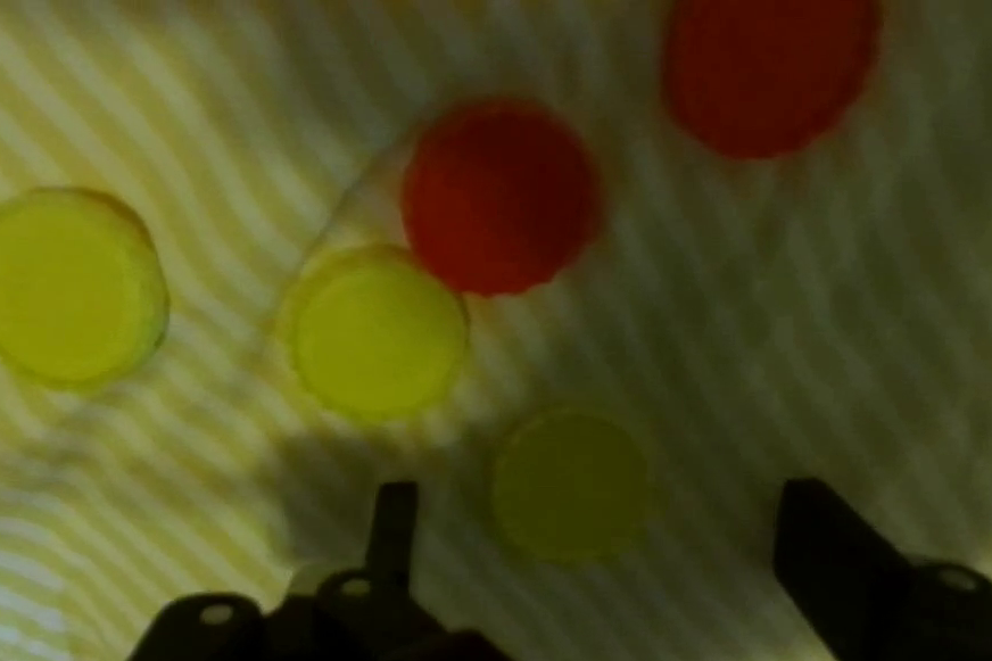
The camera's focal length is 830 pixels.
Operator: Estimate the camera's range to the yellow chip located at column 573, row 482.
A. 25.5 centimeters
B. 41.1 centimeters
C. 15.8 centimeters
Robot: C
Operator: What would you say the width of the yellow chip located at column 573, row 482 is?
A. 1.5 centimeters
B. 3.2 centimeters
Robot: B
